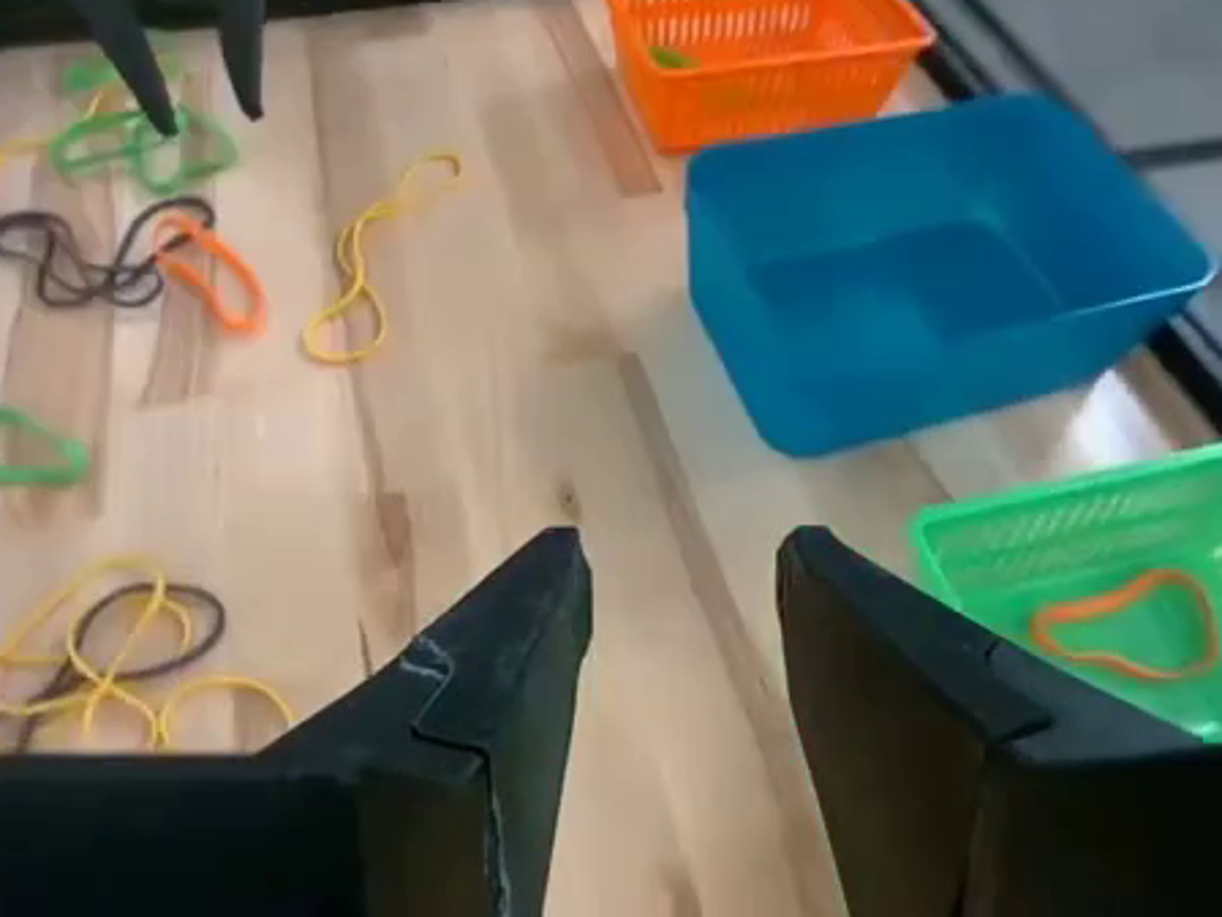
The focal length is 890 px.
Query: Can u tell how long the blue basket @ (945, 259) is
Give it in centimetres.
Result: 19.3 cm end to end.
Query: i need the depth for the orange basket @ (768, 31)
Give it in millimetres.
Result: Roughly 527 mm from the viewpoint.
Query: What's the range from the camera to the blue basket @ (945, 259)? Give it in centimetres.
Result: The depth is 42.9 cm.
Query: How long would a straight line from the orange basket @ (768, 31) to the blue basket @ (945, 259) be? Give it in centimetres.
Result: About 19.5 cm.
